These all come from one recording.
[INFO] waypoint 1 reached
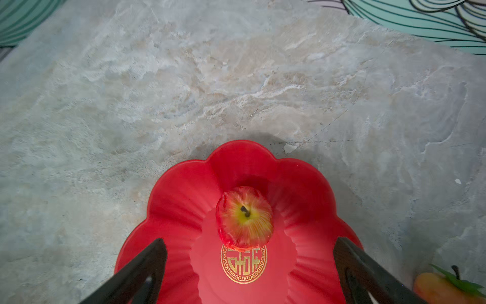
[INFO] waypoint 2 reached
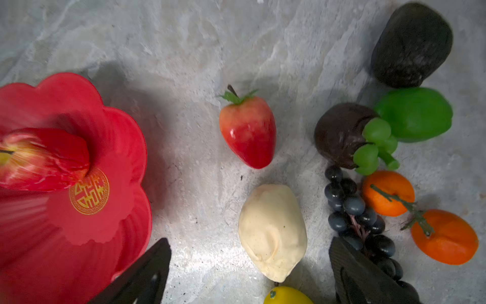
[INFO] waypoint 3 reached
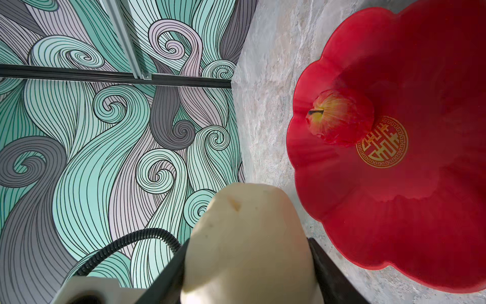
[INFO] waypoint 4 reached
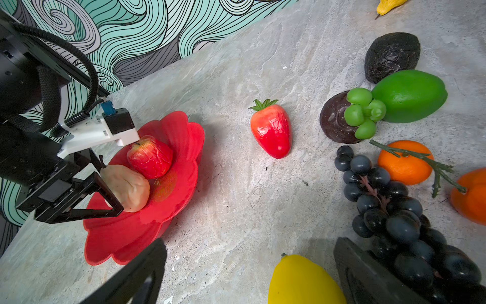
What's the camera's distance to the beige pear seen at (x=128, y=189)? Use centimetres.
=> 28.3
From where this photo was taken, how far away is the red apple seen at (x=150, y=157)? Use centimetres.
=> 29.9
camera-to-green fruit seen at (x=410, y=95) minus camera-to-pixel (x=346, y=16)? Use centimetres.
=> -17.2
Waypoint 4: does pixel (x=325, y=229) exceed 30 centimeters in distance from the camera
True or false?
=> False
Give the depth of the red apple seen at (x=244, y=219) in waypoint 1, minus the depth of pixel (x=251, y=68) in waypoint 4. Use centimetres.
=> -23.1
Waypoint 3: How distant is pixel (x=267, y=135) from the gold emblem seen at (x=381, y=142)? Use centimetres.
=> 30.8
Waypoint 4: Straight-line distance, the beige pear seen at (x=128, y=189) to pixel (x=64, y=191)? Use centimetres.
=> 8.3
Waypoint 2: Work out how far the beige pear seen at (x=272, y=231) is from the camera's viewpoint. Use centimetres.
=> 14.3
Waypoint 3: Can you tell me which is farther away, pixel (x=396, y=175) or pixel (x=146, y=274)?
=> pixel (x=146, y=274)
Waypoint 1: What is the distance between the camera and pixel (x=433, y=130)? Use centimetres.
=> 27.5
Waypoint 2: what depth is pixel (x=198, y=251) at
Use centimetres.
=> 21.0
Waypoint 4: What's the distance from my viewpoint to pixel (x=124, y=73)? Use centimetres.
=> 71.4
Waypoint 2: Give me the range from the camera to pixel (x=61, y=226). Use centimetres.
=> 22.9
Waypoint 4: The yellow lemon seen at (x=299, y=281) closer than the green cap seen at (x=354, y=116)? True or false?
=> True
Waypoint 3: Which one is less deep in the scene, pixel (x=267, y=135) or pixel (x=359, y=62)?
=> pixel (x=359, y=62)
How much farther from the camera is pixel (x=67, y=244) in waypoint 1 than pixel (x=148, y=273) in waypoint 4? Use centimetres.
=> 14.8
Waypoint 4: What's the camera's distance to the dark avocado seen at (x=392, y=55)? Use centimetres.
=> 20.2
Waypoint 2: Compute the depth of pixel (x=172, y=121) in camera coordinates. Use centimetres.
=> 22.2
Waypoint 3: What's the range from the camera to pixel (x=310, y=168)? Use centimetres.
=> 28.6
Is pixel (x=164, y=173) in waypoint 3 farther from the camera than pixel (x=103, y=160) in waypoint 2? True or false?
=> True
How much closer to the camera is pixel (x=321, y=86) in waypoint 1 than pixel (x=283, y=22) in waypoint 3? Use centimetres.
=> 8.4
